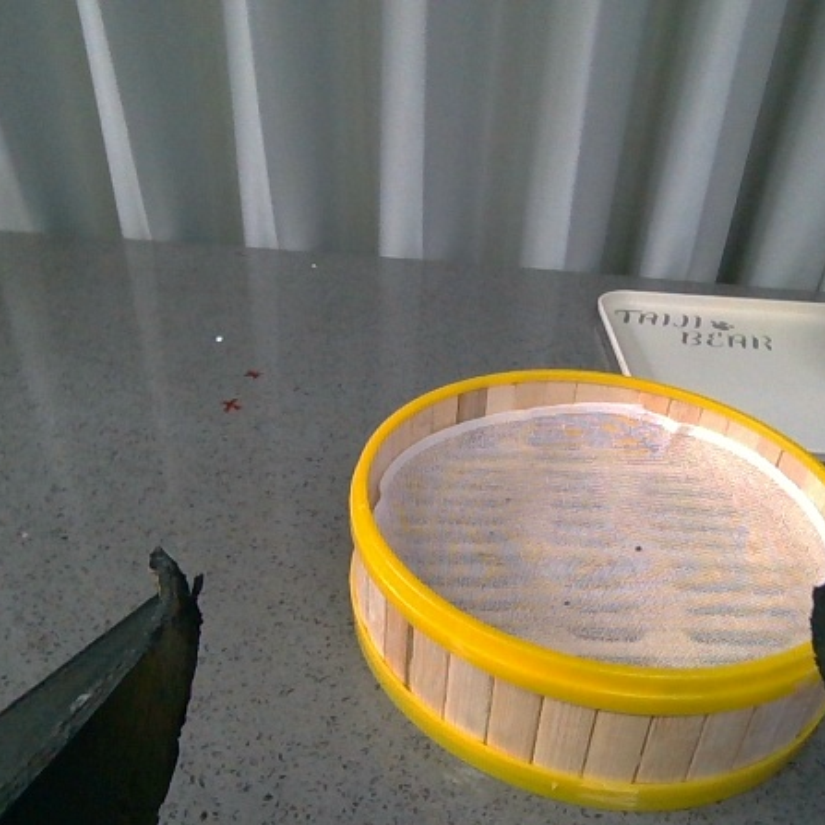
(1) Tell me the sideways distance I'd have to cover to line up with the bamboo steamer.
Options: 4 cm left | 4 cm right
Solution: 4 cm right
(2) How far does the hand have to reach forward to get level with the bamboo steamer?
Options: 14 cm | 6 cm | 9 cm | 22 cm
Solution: 9 cm
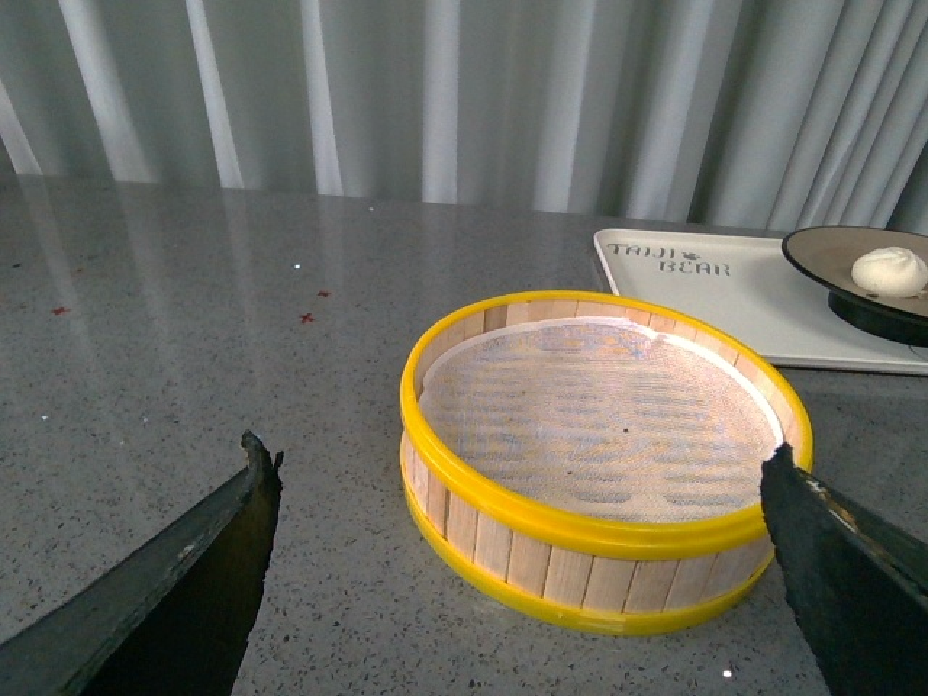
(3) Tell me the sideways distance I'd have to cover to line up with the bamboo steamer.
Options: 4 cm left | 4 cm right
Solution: 4 cm right
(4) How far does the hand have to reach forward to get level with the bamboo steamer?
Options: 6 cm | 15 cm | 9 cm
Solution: 9 cm
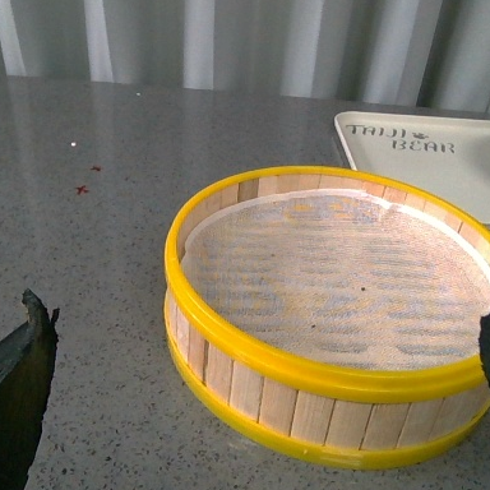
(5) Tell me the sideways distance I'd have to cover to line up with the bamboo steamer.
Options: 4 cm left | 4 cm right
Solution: 4 cm right
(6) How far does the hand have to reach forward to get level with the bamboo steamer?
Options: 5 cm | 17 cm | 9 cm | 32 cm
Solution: 9 cm
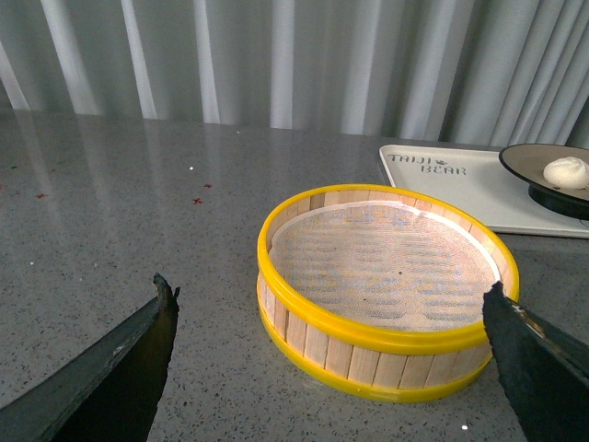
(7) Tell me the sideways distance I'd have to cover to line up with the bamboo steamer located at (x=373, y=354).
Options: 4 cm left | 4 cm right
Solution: 4 cm right
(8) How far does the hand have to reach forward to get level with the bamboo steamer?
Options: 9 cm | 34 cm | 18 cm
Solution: 9 cm
